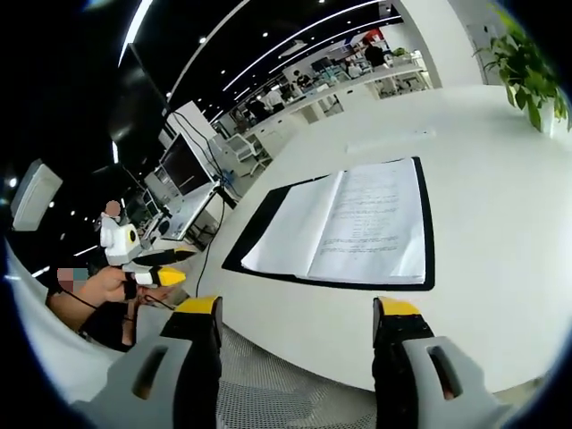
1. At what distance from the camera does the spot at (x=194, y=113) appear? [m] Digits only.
3.706
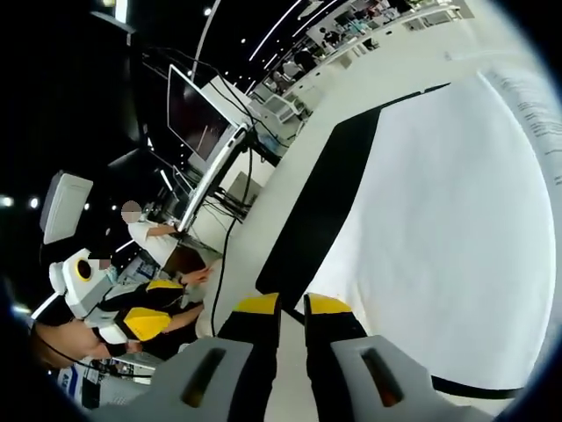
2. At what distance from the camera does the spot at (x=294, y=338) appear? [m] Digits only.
0.139
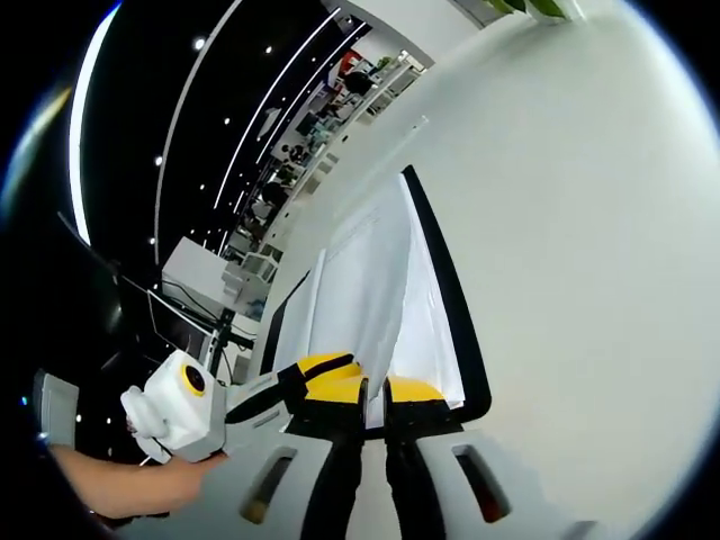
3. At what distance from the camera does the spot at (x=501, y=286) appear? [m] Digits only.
0.128
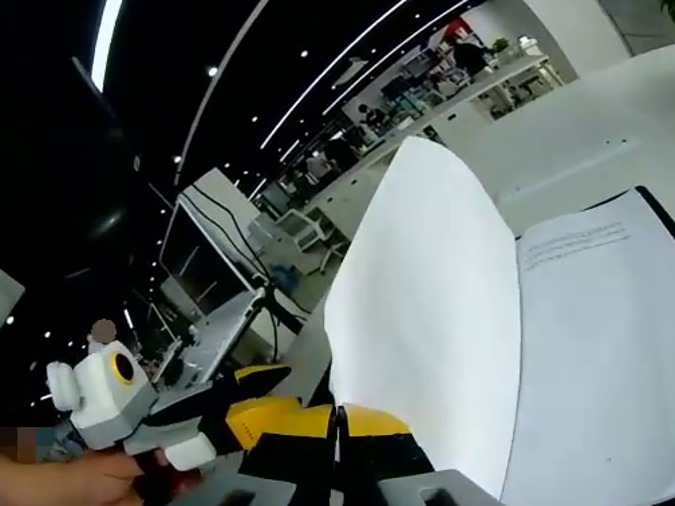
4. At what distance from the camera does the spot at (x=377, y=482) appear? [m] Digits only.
0.052
